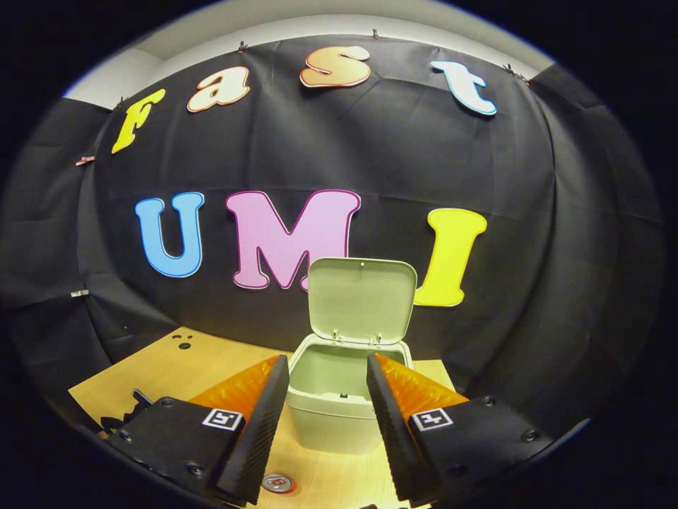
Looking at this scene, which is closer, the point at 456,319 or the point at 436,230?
the point at 436,230

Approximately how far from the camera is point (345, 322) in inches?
16.40

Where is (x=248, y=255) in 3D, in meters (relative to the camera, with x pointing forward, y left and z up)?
(0.581, 0.246, -0.002)

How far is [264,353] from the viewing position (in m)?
0.732

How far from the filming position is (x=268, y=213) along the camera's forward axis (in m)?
0.537

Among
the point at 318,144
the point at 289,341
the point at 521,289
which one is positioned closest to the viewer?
the point at 318,144

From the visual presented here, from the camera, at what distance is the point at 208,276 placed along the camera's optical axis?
623 millimetres

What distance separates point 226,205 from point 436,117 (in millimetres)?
611

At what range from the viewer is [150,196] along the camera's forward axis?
1.718ft

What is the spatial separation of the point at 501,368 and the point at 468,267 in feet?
1.508

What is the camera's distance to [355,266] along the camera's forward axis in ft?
1.233

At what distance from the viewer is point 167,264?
59.7 centimetres

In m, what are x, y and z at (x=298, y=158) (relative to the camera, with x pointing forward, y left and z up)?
(0.497, 0.095, 0.263)

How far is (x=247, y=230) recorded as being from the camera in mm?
556

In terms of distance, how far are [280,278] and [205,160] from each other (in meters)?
0.446

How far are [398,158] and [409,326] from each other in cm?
52.1

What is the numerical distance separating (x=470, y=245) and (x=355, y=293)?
341mm

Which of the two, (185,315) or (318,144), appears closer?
(318,144)

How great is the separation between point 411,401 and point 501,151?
0.664m

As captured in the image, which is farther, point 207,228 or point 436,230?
point 207,228

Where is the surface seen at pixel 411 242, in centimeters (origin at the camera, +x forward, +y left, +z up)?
(53.1, -17.6, 3.3)

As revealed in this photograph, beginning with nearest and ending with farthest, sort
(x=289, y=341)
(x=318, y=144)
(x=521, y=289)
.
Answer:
(x=318, y=144) → (x=521, y=289) → (x=289, y=341)

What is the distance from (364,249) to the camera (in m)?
0.548
